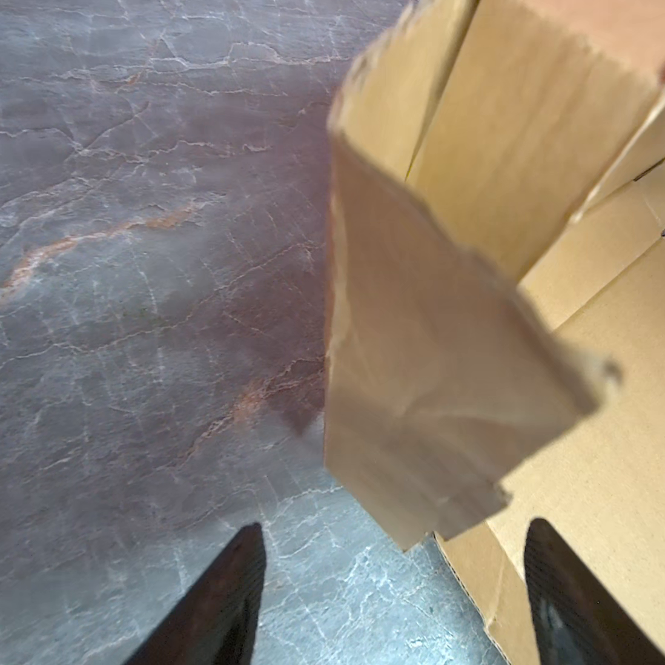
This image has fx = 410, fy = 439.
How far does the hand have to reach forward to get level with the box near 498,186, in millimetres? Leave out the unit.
35
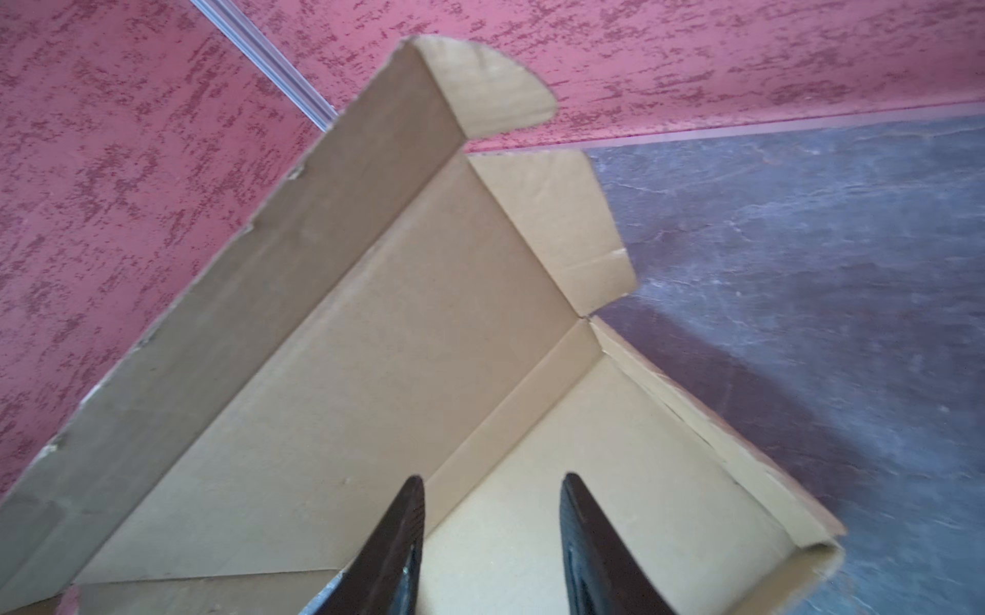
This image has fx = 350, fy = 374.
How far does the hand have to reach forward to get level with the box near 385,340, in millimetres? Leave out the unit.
89
